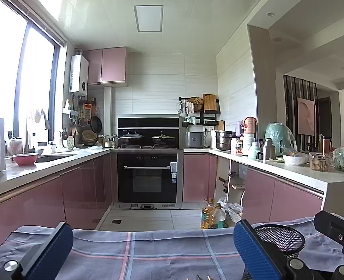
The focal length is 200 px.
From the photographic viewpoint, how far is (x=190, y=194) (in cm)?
249.8

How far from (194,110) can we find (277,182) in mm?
2078

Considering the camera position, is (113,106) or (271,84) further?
(113,106)

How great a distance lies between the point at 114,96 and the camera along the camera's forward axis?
2946 millimetres

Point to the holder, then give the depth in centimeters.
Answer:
(285,238), 25.2 centimeters

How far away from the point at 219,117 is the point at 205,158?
853 mm

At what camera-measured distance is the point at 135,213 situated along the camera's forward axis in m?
2.31

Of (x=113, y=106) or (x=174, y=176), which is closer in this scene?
(x=174, y=176)

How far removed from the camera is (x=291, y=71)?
10.292ft

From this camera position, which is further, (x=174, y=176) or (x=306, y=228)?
(x=174, y=176)

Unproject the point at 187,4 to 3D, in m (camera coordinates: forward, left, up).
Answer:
(1.695, -0.188, 1.387)

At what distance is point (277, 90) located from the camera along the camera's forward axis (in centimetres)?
321.6

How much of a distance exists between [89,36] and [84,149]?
59.19 inches

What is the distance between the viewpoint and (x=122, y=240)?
38.3cm

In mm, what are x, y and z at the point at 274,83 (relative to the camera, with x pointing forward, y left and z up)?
(1876, -1094, 630)

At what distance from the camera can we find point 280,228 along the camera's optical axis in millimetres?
263

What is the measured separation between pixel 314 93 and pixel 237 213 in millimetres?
3372

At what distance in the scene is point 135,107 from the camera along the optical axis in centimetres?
297.5
